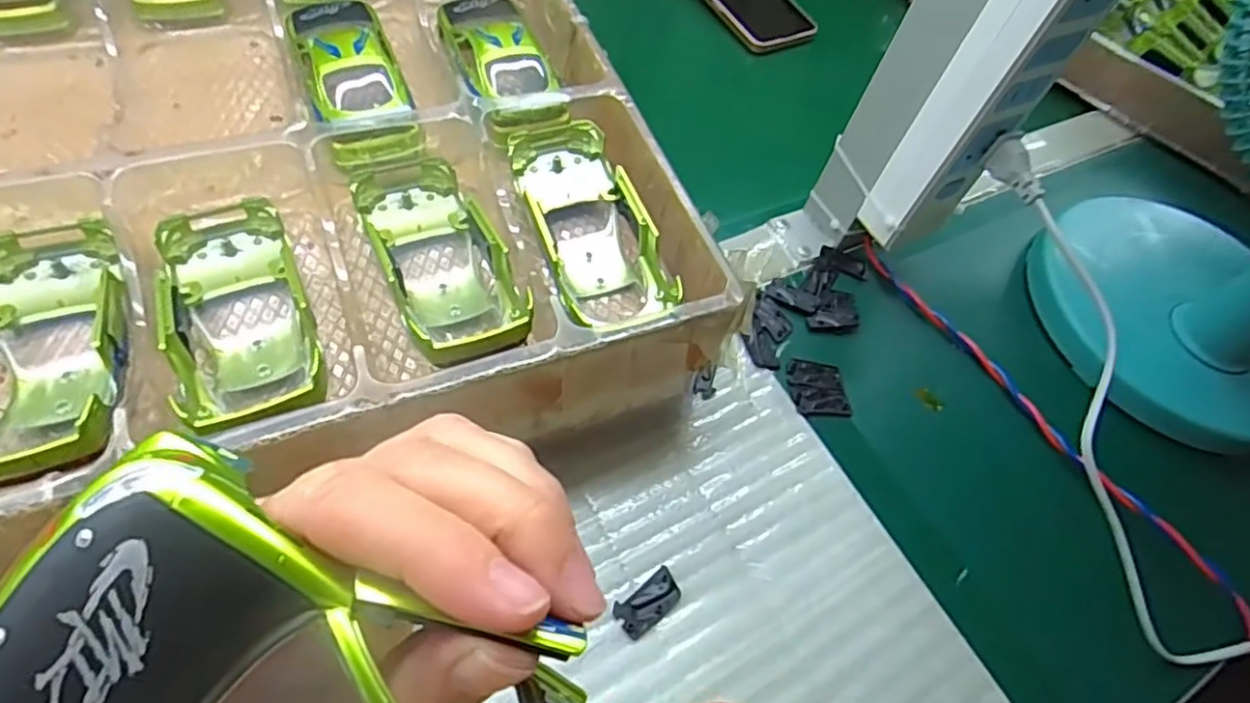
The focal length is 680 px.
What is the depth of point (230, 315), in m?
0.28
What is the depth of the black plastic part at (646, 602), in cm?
32.0
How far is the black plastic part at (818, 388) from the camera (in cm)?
40.0
